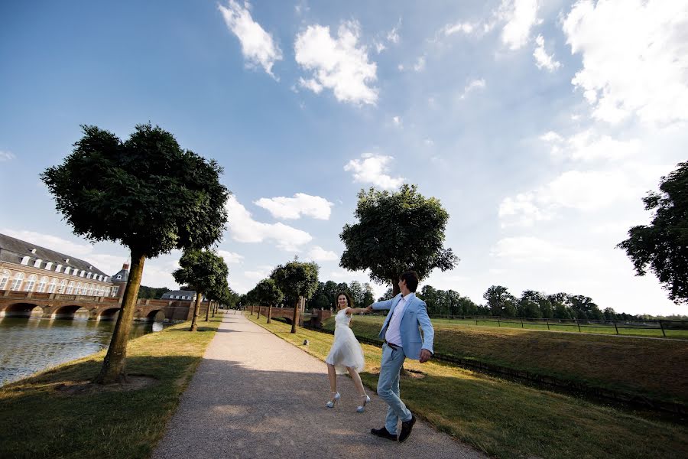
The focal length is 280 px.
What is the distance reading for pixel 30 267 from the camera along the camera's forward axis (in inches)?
2215

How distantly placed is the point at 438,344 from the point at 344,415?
66.9 ft

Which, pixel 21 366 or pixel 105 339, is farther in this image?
pixel 105 339

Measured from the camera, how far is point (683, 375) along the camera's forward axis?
12414mm

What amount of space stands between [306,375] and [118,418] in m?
4.86

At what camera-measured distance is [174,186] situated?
23.6 ft

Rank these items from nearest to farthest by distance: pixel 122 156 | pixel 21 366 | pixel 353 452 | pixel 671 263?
pixel 353 452 < pixel 122 156 < pixel 21 366 < pixel 671 263

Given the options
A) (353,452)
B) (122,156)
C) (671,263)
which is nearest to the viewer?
(353,452)

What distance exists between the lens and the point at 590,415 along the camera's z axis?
21.4 ft

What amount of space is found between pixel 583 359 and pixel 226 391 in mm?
18847

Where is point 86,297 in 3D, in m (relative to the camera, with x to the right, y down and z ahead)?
(-47.14, 12.50, 50.34)

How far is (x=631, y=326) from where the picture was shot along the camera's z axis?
88.2ft

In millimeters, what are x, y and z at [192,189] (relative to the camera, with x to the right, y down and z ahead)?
(-4479, -1185, 8133)

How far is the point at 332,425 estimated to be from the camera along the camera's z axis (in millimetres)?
4727

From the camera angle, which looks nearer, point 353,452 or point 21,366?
point 353,452

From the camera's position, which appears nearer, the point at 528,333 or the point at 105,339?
the point at 528,333

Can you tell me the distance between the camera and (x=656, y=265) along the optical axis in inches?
782

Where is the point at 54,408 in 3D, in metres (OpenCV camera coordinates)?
(-5.16, 3.19, 4.91)

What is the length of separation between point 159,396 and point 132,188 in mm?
4741

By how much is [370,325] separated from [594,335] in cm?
2340

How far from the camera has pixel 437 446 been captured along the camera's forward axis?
4.12m

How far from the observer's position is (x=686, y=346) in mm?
14273

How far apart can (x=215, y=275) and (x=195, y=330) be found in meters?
4.49
